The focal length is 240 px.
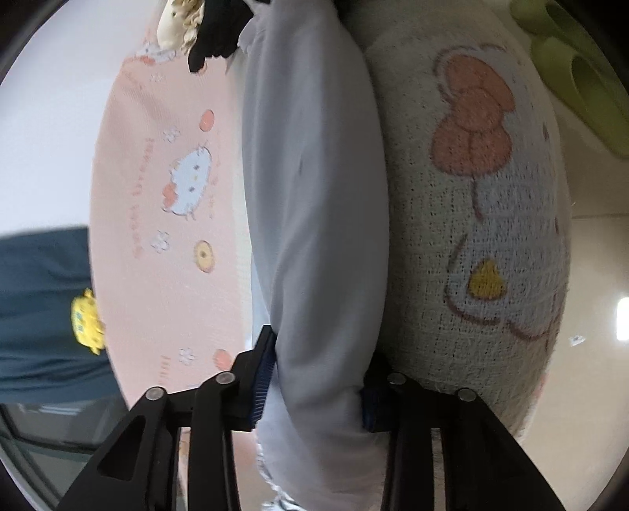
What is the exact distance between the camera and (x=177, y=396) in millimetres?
68

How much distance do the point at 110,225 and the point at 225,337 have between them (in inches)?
17.06

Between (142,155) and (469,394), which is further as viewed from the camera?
(142,155)

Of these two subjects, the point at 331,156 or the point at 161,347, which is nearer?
the point at 331,156

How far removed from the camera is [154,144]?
0.48 m

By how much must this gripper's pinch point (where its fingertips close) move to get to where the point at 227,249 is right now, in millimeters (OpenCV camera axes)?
(-147, -61, 270)

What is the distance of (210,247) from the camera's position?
45.4 cm

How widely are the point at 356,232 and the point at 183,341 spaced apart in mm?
565

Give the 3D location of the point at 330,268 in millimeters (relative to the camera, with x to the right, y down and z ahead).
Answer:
(6, 1, 81)

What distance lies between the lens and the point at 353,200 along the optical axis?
77mm

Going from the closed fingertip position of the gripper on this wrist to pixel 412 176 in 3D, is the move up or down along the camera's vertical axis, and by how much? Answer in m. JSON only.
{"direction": "up", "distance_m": 0.066}

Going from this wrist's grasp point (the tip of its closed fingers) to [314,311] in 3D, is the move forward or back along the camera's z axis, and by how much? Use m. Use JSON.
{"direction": "back", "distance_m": 0.046}

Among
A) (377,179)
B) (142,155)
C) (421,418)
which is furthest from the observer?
(142,155)

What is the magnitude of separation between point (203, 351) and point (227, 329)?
0.11 meters

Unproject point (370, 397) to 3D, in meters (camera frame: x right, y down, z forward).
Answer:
(0.020, 0.046, 0.073)

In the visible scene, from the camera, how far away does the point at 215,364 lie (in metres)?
0.50

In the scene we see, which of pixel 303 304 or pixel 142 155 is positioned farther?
pixel 142 155

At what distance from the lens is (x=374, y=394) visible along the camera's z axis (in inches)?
2.86

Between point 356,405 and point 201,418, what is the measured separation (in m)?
0.05

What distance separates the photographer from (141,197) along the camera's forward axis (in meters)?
0.48

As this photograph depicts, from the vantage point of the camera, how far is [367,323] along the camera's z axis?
0.268 feet

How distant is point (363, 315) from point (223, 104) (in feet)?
1.72

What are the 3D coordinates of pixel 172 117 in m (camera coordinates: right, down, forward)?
(-0.378, -0.401, 0.483)

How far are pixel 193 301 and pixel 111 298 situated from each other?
26.4 cm

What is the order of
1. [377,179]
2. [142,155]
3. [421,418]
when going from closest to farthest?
1. [421,418]
2. [377,179]
3. [142,155]

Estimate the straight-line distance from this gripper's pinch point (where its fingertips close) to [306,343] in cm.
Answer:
4.5

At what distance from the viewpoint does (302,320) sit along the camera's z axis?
0.281 ft
